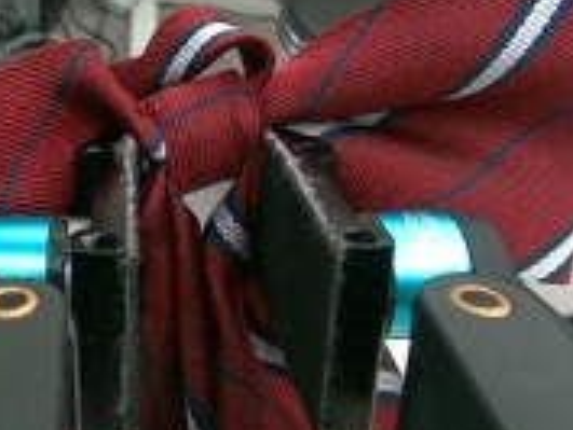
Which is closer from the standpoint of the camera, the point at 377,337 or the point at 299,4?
the point at 377,337

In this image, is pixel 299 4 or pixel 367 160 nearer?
pixel 367 160

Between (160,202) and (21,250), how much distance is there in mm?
22

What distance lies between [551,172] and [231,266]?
1.70 inches

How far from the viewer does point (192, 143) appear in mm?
94

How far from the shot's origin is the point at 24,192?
84 millimetres

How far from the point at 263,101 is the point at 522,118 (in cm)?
3.3

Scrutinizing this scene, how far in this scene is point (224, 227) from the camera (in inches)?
3.82

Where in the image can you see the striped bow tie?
(441, 101)

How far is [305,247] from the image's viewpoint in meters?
0.080

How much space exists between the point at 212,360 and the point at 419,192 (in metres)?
0.035

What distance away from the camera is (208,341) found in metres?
0.096

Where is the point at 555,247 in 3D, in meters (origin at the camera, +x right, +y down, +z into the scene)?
(0.035, 0.004, 0.104)

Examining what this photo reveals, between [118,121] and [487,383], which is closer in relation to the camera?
[487,383]

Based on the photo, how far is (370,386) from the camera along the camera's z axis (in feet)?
0.259

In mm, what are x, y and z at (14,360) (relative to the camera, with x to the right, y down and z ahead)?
(-23, 12, 56)

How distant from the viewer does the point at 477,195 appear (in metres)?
0.099

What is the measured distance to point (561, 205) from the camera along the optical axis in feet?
0.336
